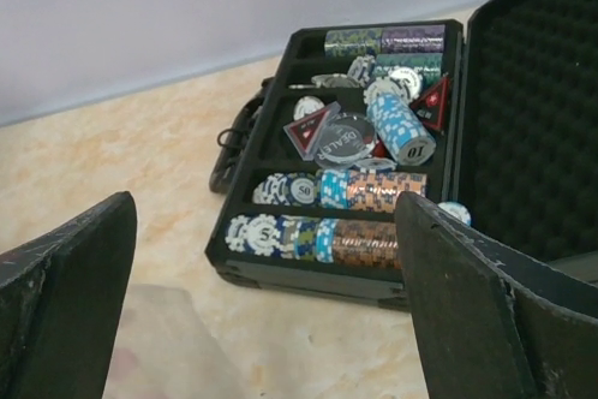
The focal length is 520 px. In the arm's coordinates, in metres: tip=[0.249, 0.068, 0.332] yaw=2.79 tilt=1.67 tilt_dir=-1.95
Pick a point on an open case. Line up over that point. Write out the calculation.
Open case: at (586, 113)
Where the gripper would land: below the image
Offset right in the image: about 0.182 m
Offset up in the image: about 0.195 m
Image right, in the arm's axes = (cos(yaw), sin(yaw)) = (cos(2.79), sin(2.79)) = (-0.939, 0.344)
Image up, in the arm's axes = (-sin(yaw), cos(yaw)) = (-0.344, -0.939)
Move = offset right * image right + offset up * image up = 0.182 * (-0.939, 0.344) + 0.195 * (-0.344, -0.939) = (-0.238, -0.120) m
New position = tip + move = (0.249, 0.068) + (-0.238, -0.120) = (0.011, -0.052) m
Length of the move = sqrt((-0.238)^2 + (-0.120)^2) = 0.267 m
Already lined up (within 0.02 m)? 0.267 >= 0.02, so no
